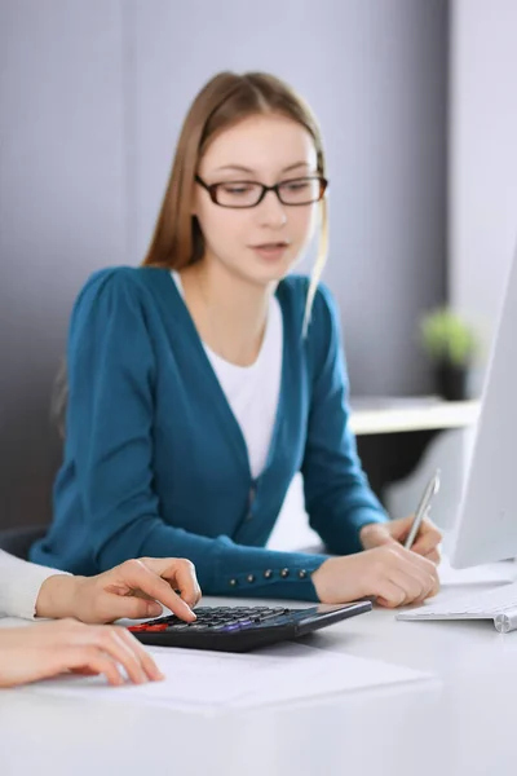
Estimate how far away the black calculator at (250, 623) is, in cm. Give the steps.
Edge pixels: (129, 626), (347, 618)
Real size ≈ 15.9 cm
Size in the image = √((347 − 129)² + (626 − 618)²) = 218 px
Focal length ≈ 1850 px
Depth = focal length × real size / size in the image = 1850 × 15.9 / 218 = 134.9 cm
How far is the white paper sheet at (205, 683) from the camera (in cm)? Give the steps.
Edge pixels: (39, 683), (426, 676)
Real size ≈ 26.4 cm
Size in the image = √((426 − 39)² + (683 − 676)²) = 387 px
Depth = focal length × real size / size in the image = 1850 × 26.4 / 387 = 126.2 cm
